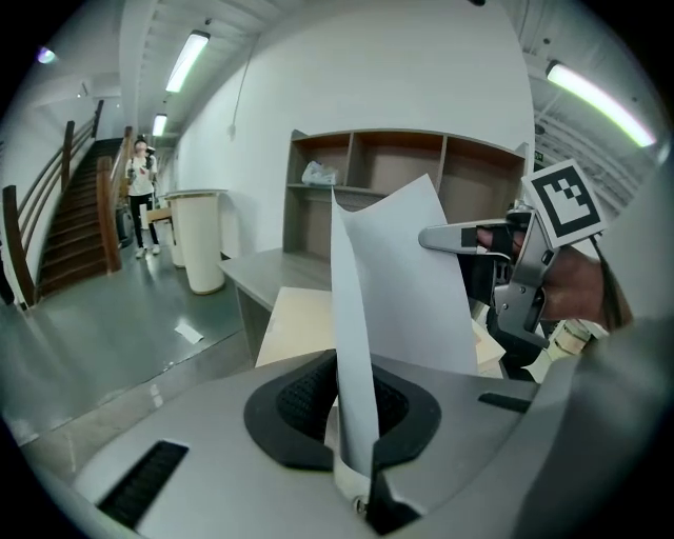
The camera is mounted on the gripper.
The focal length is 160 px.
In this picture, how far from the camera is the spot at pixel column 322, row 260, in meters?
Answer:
0.78 meters.
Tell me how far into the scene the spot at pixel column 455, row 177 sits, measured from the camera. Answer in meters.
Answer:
0.44 meters.
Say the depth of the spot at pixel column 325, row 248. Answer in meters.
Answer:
0.83 meters.
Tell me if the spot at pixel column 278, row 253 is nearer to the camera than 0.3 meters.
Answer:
No.
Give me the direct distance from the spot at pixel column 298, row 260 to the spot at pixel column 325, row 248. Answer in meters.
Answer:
0.17 meters.
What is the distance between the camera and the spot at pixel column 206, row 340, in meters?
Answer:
0.68 meters.
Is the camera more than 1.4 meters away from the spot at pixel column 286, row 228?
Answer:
No.
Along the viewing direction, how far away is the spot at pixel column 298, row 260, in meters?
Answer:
0.74 meters.
